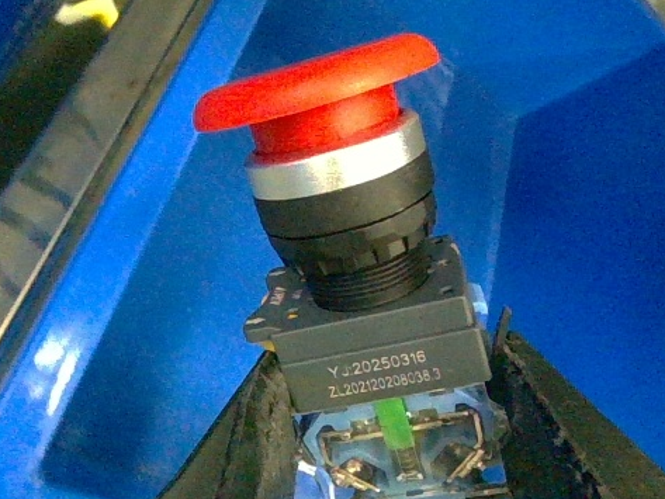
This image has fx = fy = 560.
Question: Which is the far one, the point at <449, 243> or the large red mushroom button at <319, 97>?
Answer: point at <449, 243>

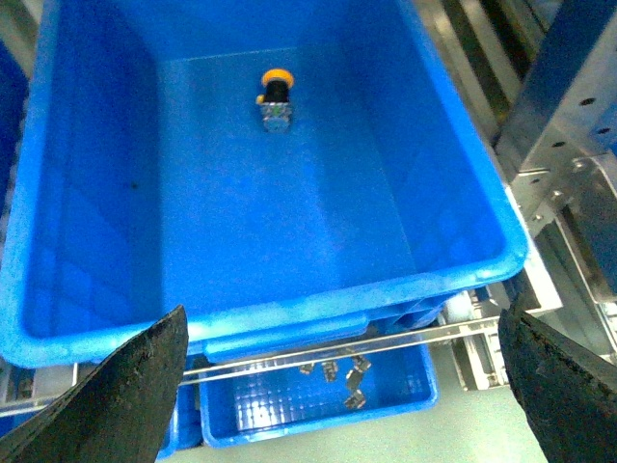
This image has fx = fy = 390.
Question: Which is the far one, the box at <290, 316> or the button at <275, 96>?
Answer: button

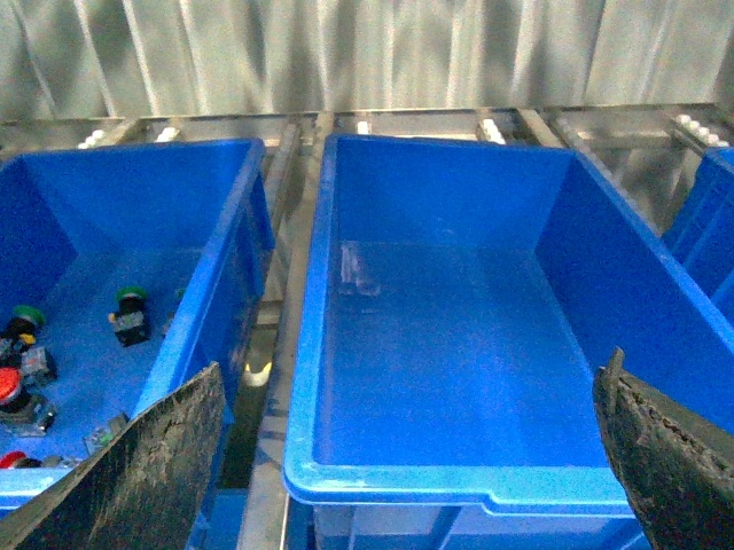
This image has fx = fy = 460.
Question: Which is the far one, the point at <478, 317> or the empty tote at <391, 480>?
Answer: point at <478, 317>

